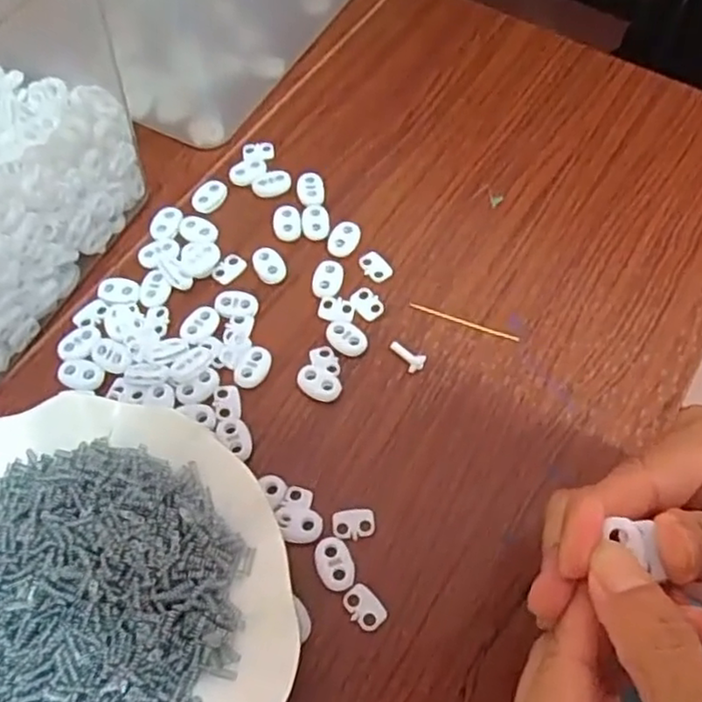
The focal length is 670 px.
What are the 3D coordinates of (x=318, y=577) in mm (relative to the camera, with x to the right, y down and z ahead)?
(-14, 98, 287)

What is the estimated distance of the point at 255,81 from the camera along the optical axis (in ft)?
1.43

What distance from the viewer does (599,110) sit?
421mm

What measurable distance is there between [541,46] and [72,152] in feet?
1.01

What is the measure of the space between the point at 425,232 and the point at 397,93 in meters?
0.11

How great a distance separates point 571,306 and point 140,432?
0.744 feet

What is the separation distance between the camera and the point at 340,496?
30.6 centimetres

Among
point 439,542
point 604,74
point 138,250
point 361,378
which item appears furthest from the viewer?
point 604,74

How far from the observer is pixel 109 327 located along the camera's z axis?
34.7cm

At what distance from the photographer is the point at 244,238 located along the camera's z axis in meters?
0.38

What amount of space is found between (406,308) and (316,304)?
0.05 metres

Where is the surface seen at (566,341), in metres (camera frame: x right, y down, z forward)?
(0.112, -0.005, 0.346)

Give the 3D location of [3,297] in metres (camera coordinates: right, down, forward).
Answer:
(-0.163, -0.025, 0.316)

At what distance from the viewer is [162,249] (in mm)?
369

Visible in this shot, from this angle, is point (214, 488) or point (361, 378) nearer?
point (214, 488)

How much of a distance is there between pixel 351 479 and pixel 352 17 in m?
0.32

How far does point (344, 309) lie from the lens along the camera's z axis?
353 millimetres

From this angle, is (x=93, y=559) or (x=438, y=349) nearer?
(x=93, y=559)

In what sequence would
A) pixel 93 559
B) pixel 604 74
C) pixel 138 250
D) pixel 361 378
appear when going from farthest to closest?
pixel 604 74 → pixel 138 250 → pixel 361 378 → pixel 93 559

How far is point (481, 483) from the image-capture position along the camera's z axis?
12.20 inches

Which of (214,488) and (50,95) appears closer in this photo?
(214,488)

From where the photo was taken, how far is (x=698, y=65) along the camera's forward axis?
2.176 ft

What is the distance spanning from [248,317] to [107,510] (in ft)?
0.39
